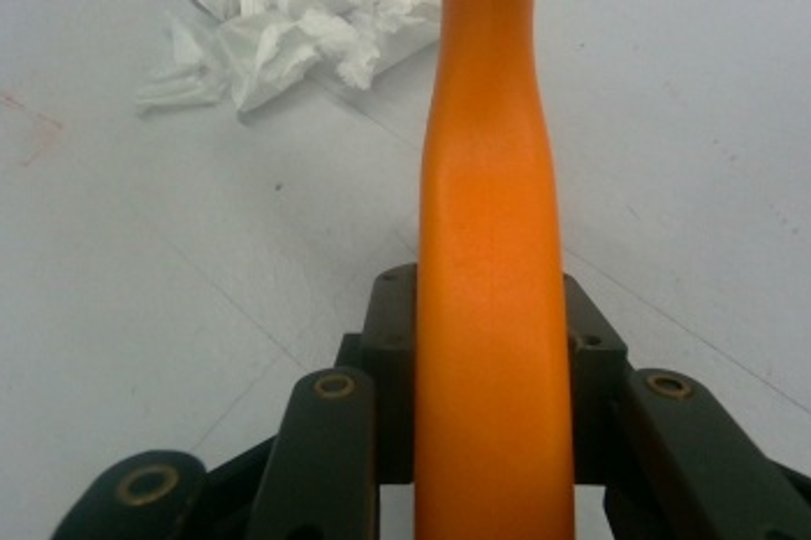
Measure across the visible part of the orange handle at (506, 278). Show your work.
Actual span ≈ 2.2 cm
Endpoints: (420, 278), (561, 278)
Apparent span = 561 - 420 = 141 px
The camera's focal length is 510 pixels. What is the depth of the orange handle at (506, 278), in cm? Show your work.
Depth = focal length * actual span / apparent span = 510 * 2.2 / 141 = 8.0 cm
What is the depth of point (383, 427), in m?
0.08
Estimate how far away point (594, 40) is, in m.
0.22
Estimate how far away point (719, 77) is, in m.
0.20
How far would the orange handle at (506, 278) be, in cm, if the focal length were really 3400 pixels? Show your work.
Depth = focal length * actual span / apparent span = 3400 * 2.2 / 141 = 53.0 cm
